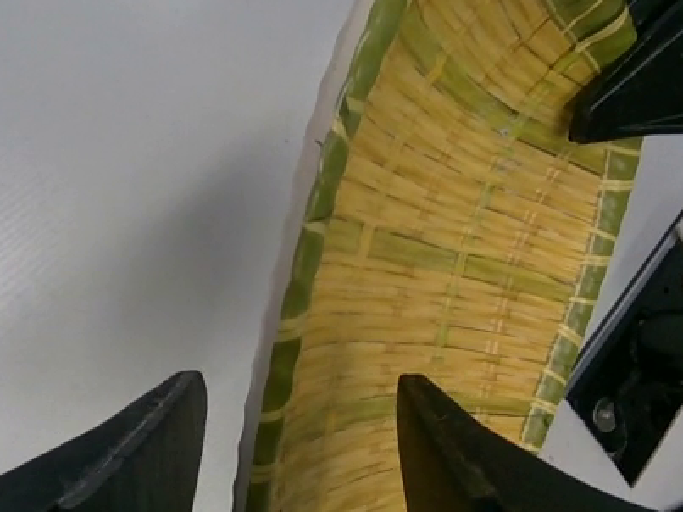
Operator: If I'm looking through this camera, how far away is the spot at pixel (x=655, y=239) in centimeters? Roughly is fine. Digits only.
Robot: 60
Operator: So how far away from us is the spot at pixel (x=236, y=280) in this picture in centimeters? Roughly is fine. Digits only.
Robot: 41
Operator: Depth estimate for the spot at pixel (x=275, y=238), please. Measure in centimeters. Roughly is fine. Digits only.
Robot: 43
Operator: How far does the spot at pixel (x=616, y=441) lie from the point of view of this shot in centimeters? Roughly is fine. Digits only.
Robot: 56
